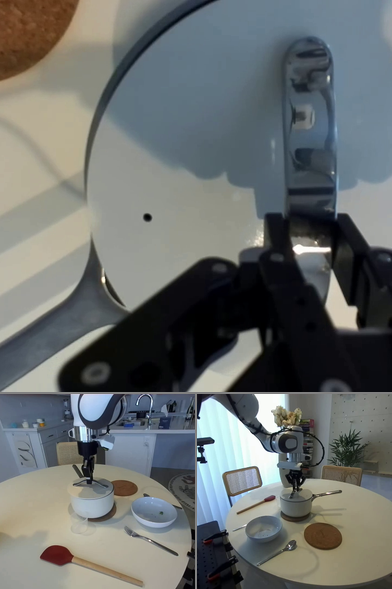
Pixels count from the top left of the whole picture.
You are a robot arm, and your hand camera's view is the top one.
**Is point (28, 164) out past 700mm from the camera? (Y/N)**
N.

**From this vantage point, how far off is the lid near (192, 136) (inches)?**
7.1

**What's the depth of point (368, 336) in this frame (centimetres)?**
9.1

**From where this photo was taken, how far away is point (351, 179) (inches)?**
7.1

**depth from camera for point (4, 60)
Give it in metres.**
0.295

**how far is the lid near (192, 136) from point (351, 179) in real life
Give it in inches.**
3.0

